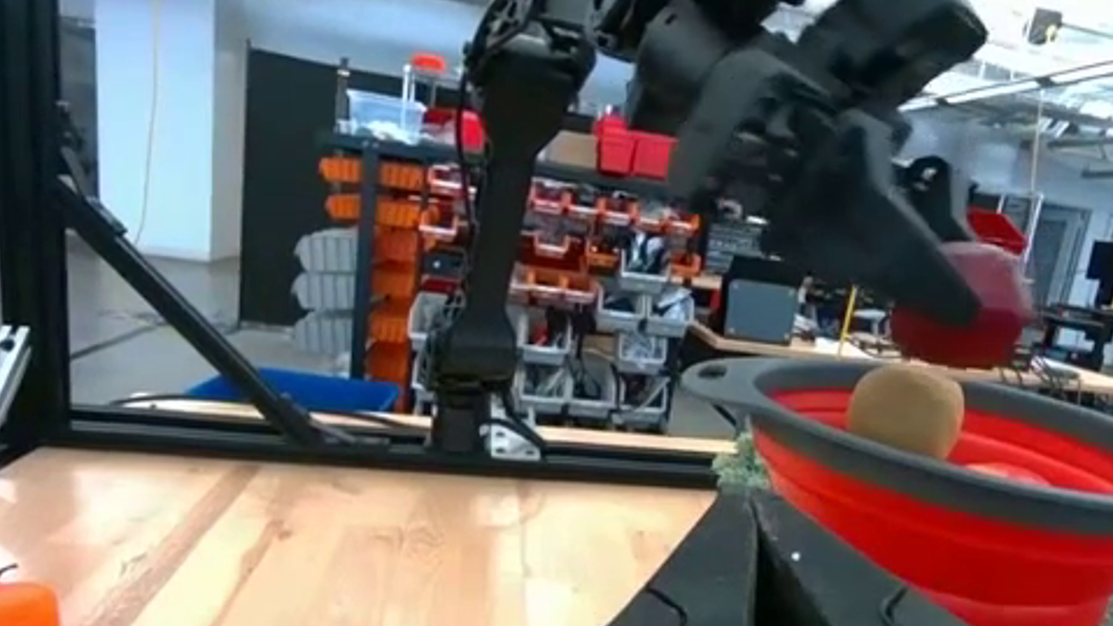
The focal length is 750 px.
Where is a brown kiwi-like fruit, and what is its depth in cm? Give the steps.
Location: (904, 415)
Edge pixels: (853, 393), (959, 420)
Size in pixels = sqrt((959 - 853)^2 + (420 - 393)^2) = 109 px
Physical size ≈ 4.6 cm
Depth = focal length * physical size / size in pixels = 750 * 4.6 / 109 = 31.7 cm
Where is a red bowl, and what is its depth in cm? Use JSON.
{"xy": [1018, 552], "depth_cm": 24.6}
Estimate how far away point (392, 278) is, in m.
2.728
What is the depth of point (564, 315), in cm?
249.6
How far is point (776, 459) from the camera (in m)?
0.300
